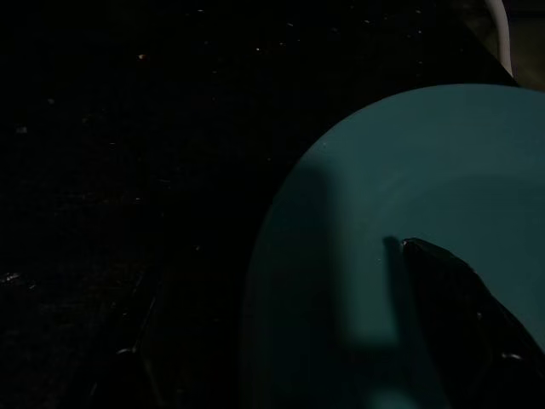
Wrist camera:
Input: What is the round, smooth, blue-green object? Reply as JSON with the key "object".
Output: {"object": "plate"}
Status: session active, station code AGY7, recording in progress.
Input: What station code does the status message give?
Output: The station code is AGY7.
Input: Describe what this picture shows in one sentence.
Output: A dim view of a teal plate on a dark, speckled surface, with a dark gripper finger over the plate and a pale curved object in the top right corner.
Input: Compare the depth of the plate at (409, 170) and the point at (334, 331); which is closer to the camera?
Output: The point at (334, 331)
